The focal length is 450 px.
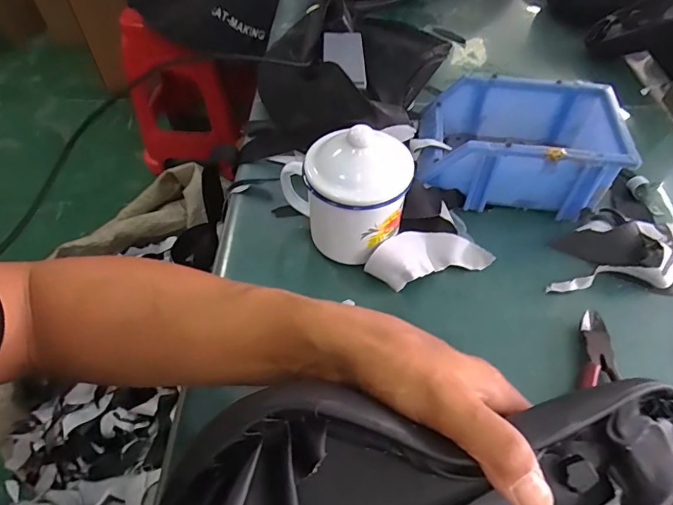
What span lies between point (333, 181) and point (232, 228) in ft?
0.464

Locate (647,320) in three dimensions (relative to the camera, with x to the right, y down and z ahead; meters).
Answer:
(0.253, 0.055, 0.365)

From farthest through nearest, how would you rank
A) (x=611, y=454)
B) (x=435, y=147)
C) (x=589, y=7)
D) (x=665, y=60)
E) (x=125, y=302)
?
(x=589, y=7) → (x=665, y=60) → (x=435, y=147) → (x=125, y=302) → (x=611, y=454)

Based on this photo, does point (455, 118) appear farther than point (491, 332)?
Yes

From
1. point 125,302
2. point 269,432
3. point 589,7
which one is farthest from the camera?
point 589,7

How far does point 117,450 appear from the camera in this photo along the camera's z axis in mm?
697

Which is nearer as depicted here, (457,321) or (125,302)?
(125,302)

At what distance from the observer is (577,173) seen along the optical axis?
0.393 metres

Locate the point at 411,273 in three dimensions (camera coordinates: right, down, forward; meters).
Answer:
(0.062, 0.018, 0.370)

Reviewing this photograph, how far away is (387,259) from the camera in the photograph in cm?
36.8

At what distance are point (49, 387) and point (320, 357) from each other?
84.8cm

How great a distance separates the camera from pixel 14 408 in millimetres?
812

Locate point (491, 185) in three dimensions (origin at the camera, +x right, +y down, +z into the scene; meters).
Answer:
(0.144, -0.062, 0.416)

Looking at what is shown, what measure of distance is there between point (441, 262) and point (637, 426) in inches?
8.47

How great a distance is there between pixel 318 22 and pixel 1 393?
0.809 m

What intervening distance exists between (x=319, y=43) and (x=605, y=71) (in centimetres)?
42.0

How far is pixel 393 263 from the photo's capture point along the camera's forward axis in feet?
1.210

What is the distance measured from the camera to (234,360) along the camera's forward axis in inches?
9.63

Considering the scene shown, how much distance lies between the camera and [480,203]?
0.433 m

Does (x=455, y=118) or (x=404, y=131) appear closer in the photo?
(x=404, y=131)

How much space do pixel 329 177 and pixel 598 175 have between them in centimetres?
23.4

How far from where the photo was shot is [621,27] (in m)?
0.620

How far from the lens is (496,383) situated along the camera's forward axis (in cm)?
22.3
